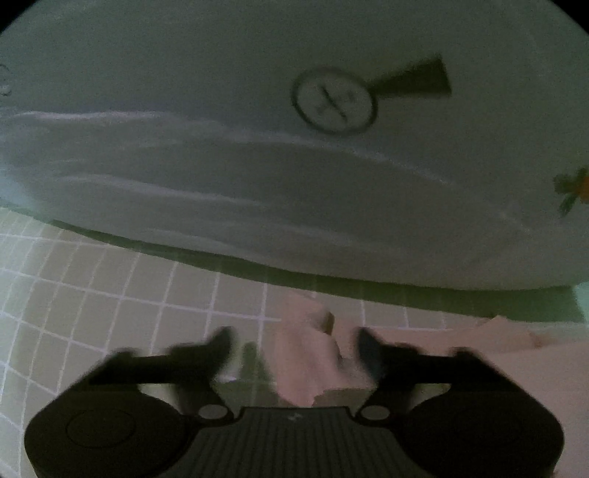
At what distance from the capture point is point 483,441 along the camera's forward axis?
0.038m

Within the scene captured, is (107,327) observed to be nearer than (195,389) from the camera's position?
No

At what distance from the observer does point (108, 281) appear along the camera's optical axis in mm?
208

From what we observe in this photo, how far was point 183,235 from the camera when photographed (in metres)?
0.191

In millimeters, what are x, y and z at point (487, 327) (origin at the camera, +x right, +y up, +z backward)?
(213, -75, -239)

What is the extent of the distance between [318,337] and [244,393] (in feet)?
0.232

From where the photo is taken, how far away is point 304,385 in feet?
0.605

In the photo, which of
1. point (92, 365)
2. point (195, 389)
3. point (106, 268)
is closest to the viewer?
point (195, 389)

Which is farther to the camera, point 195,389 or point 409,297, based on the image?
point 409,297

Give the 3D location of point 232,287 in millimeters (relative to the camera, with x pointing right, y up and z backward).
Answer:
(-51, -25, -227)

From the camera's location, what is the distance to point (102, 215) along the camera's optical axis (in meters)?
0.182

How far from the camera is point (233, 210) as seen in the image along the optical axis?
6.39 inches

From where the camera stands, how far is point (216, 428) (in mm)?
52

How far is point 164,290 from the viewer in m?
0.215

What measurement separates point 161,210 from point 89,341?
5.05 inches

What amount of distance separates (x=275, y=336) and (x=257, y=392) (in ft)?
0.150

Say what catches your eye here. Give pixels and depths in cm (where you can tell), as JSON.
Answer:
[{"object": "big bedcover", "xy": [220, 176]}, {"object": "small orange-and-green motif", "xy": [572, 189]}, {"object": "pale pink garment", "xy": [305, 353], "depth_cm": 19.9}, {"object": "dark ringed emblem", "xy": [334, 99]}]

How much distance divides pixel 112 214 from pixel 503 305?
421 millimetres
